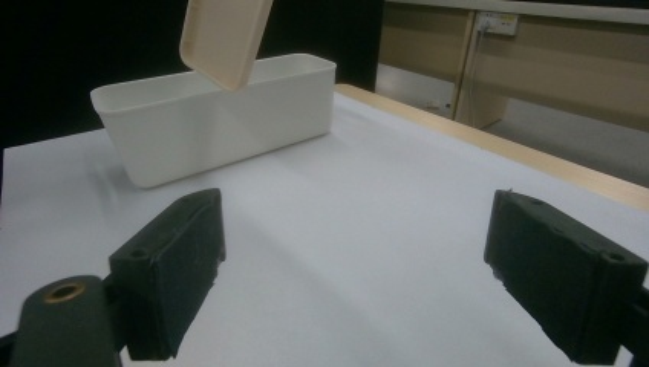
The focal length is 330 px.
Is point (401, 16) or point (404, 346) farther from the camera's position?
point (401, 16)

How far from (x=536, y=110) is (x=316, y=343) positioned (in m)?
2.549

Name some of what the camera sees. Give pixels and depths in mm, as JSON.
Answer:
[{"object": "case", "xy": [225, 38], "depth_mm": 285}, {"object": "bin", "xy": [215, 115], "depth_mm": 360}]

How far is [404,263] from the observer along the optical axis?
268 mm

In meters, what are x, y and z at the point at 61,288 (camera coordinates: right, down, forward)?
(-0.049, 0.020, 0.062)

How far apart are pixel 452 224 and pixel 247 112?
0.248 m

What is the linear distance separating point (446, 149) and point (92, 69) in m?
0.771

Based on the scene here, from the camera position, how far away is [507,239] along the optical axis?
0.089 m

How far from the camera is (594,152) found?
5.728 ft

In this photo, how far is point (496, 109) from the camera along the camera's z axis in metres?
1.999

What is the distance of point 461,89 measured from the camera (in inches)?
66.60

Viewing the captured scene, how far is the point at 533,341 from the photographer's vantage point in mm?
208

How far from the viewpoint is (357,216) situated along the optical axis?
32.0 cm

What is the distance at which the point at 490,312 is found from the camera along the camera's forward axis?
0.749ft

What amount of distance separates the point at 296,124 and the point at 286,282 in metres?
0.228

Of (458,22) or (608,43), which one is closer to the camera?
(608,43)

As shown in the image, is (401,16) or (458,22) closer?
(458,22)

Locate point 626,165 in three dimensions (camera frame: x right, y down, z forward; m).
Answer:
(1.481, -0.084, 1.618)
